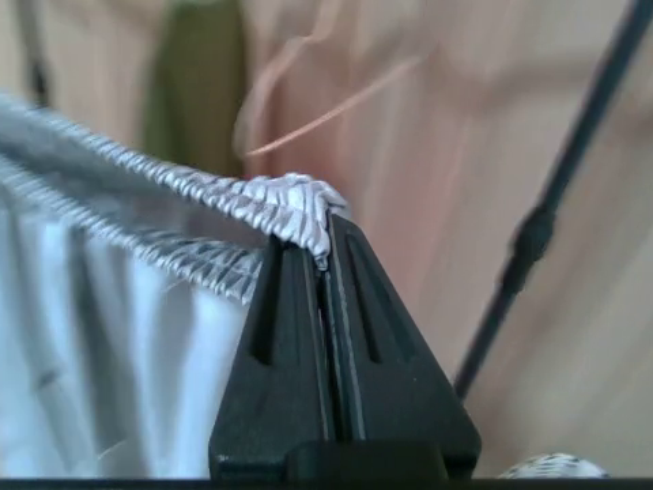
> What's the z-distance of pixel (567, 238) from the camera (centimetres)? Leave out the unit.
69
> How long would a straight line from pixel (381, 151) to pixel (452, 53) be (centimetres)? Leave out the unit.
17
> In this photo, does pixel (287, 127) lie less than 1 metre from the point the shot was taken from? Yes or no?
yes
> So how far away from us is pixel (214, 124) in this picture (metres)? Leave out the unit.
0.75
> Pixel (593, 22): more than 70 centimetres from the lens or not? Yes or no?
no
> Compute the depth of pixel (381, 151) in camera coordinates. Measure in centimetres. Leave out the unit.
70
